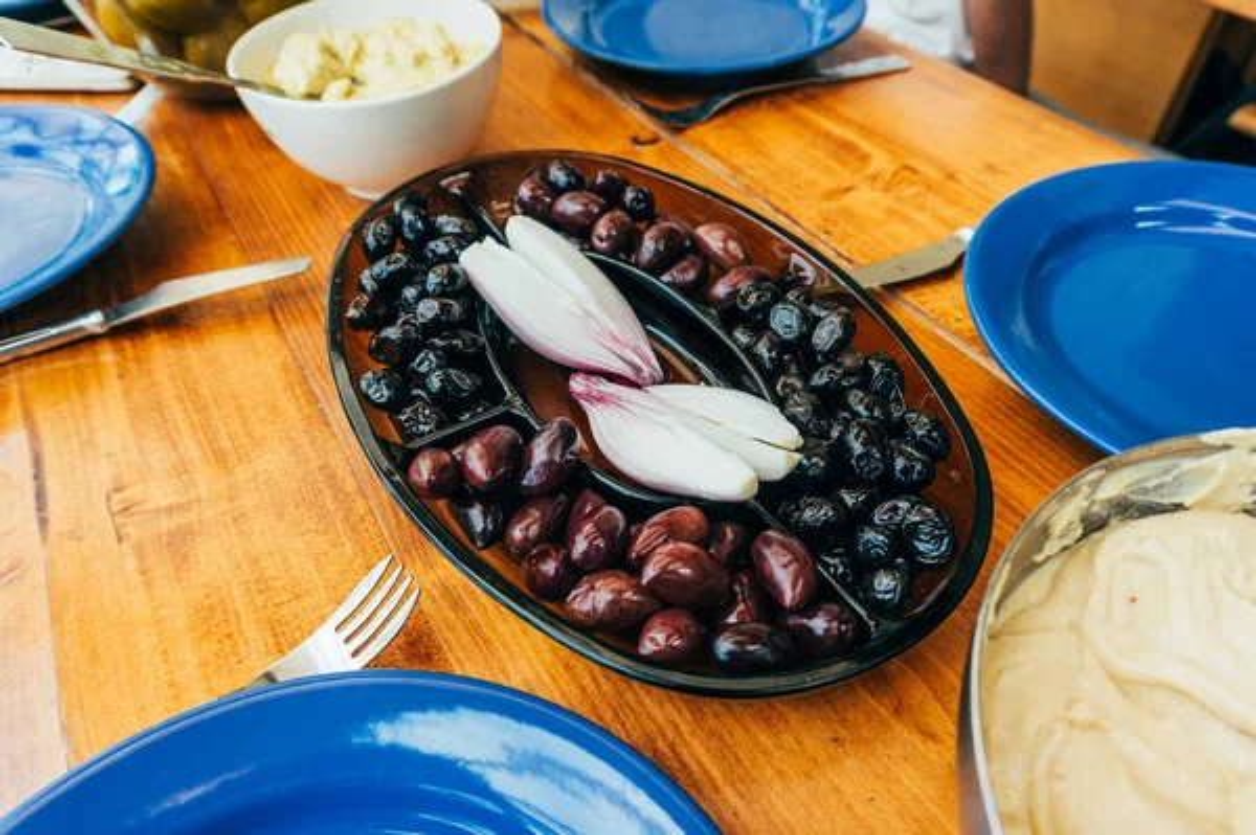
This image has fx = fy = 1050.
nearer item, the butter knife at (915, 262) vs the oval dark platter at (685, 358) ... The oval dark platter
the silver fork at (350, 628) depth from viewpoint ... 34 centimeters
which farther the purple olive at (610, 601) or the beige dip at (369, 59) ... The beige dip
